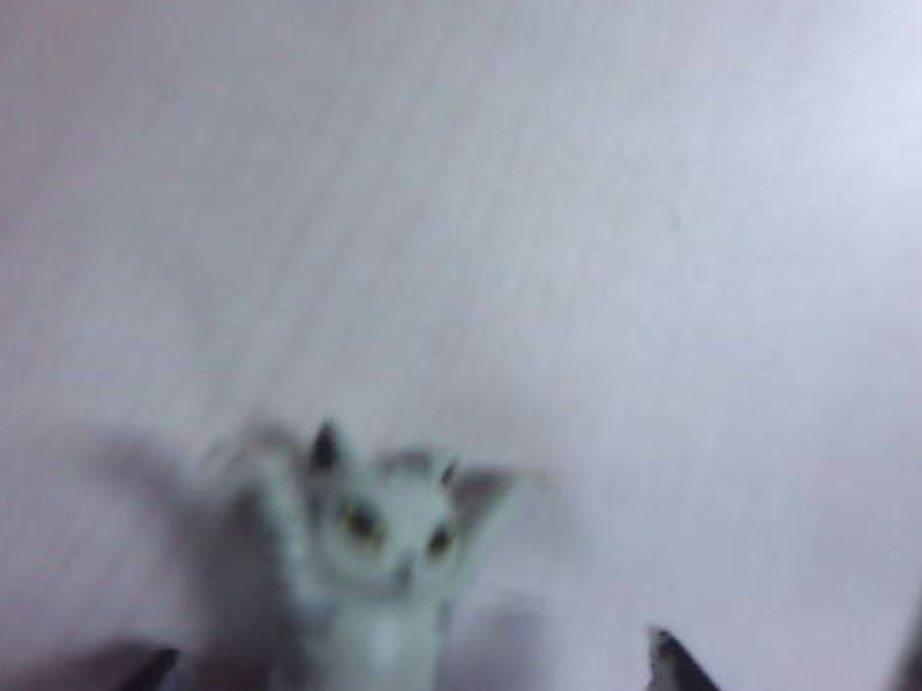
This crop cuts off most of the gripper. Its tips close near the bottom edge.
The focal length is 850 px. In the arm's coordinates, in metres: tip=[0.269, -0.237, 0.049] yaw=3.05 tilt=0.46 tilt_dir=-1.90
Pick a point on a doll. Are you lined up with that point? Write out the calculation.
Doll: at (365, 598)
Where the gripper would land: (417, 644)
Error right in the image: about -0.006 m
Error up in the image: about 0.007 m
Image right, in the arm's axes = (cos(yaw), sin(yaw)) = (cos(3.05), sin(3.05)) = (-0.996, 0.091)
Image up, in the arm's axes = (-sin(yaw), cos(yaw)) = (-0.091, -0.996)
Move = error right * image right + error up * image up = -0.006 * (-0.996, 0.091) + 0.007 * (-0.091, -0.996) = (0.005, -0.008) m
Goal = tip + move = (0.269, -0.237) + (0.005, -0.008) = (0.274, -0.245) m
Distance to move = sqrt(0.005^2 + (-0.008)^2) = 0.009 m
Lined up (within 0.02 m)? 0.009 < 0.02, so yes
